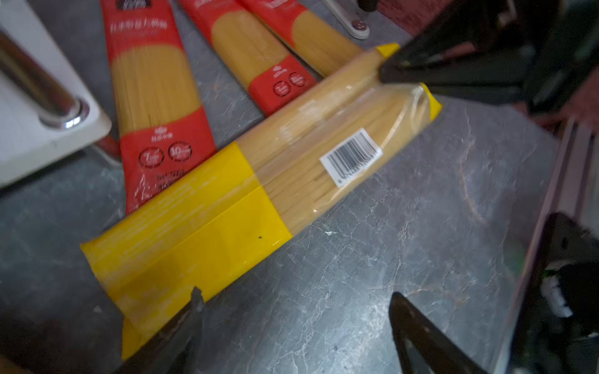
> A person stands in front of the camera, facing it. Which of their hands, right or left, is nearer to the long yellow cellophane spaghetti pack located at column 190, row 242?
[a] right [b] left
a
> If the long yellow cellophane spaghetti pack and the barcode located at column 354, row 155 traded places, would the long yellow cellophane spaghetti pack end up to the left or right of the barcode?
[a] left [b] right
b
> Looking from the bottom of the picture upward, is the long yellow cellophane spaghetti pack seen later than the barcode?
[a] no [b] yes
a
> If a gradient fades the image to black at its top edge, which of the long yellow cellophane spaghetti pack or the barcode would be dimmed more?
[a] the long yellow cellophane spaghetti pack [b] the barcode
b
